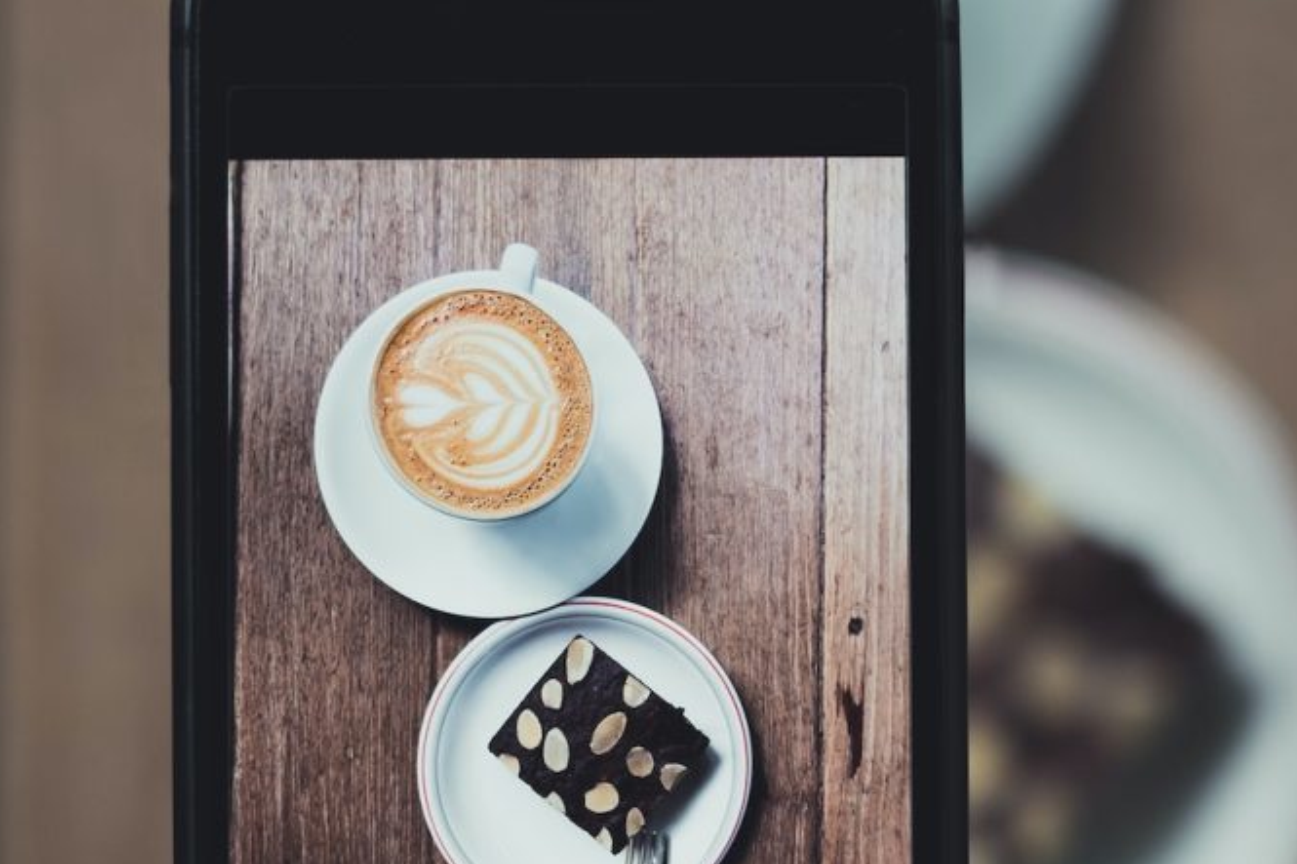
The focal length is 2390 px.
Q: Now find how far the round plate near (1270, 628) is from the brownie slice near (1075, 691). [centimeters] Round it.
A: Approximately 3 centimeters
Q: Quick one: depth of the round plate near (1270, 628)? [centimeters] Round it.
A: Approximately 41 centimeters
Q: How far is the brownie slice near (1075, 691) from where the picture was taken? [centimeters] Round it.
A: Approximately 41 centimeters
